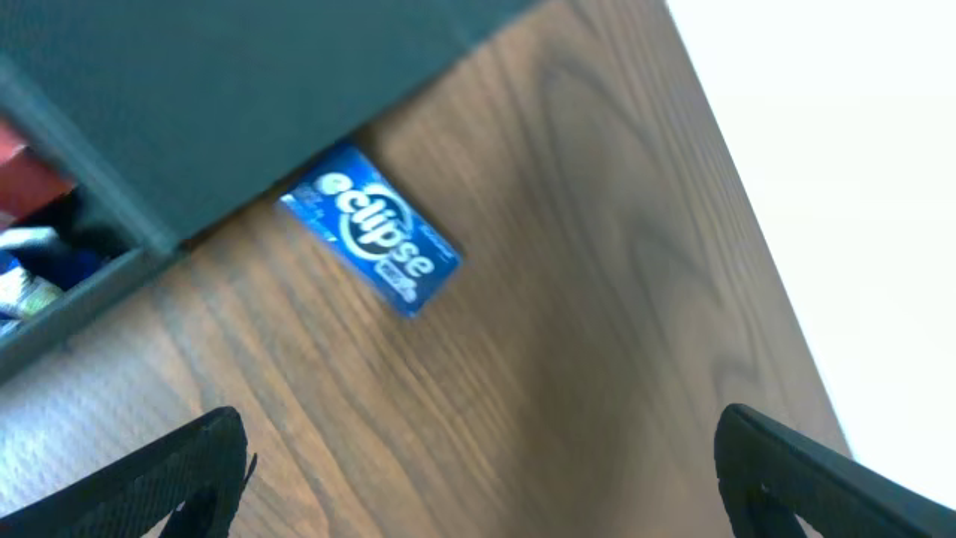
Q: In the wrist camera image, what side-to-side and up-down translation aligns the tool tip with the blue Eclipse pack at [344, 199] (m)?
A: The end effector points straight at the blue Eclipse pack after shifting 0.056m to the left and 0.011m up.
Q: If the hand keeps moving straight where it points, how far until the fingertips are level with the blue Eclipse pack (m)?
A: The axial distance from the jaws to the blue Eclipse pack is 0.128m.
